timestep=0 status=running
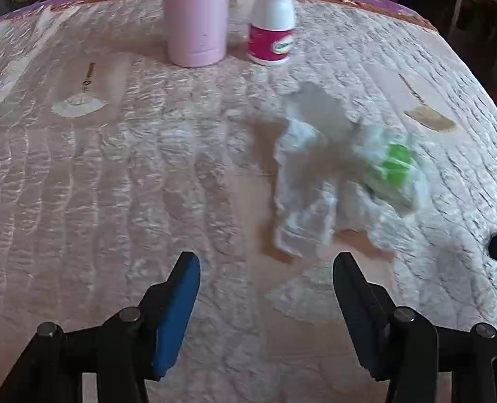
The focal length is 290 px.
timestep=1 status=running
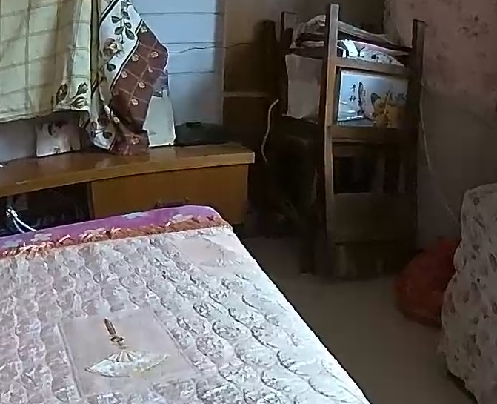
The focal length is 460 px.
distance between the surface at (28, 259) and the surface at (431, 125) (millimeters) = 1405
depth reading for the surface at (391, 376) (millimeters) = 1014
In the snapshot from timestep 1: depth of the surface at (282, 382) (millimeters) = 353
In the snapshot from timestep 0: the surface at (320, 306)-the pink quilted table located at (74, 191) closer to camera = surface at (320, 306)
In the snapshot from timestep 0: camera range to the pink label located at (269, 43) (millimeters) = 270
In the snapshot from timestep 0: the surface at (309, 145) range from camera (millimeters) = 211
